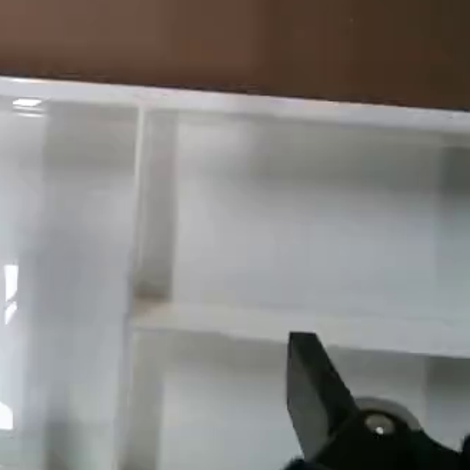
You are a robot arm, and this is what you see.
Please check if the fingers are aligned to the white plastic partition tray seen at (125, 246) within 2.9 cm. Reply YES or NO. YES
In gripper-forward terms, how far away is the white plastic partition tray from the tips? The white plastic partition tray: 5 cm.
